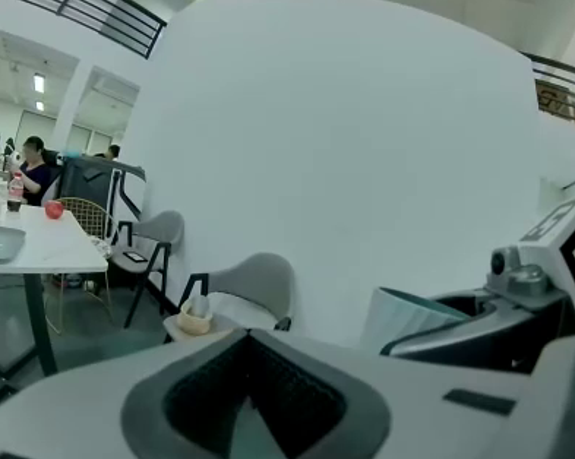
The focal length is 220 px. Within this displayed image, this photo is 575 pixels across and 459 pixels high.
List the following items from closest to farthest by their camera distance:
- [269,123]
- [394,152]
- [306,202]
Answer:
[394,152]
[306,202]
[269,123]

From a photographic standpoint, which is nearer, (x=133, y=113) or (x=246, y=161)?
(x=246, y=161)

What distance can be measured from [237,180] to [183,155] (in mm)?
690

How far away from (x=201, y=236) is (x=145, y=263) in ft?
1.374

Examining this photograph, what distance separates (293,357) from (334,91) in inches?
50.23

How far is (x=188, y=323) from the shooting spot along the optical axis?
2.522ft

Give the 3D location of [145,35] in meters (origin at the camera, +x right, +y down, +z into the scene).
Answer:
(-2.030, -3.023, 2.250)

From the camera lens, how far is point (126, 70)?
7.051 feet

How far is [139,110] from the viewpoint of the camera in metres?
2.249

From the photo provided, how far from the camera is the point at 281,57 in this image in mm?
1242

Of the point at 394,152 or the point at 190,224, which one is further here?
the point at 190,224

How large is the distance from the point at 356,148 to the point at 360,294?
0.651 m

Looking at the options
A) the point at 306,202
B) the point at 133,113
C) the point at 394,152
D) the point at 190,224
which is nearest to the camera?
the point at 394,152

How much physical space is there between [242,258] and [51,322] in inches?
49.99

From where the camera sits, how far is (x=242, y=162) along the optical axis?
51.53 inches

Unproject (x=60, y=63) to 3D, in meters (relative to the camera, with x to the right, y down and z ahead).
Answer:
(-3.118, -2.443, 1.650)

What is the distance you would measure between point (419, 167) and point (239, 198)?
94.3 centimetres

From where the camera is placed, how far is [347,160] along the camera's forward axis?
101.3cm

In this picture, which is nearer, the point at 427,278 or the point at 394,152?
the point at 427,278

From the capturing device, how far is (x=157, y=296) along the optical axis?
1.643m

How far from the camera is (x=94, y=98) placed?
2905 mm

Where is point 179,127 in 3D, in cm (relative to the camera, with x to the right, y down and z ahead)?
(-94.3, -92.3, 170.8)

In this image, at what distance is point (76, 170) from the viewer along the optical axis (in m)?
1.129
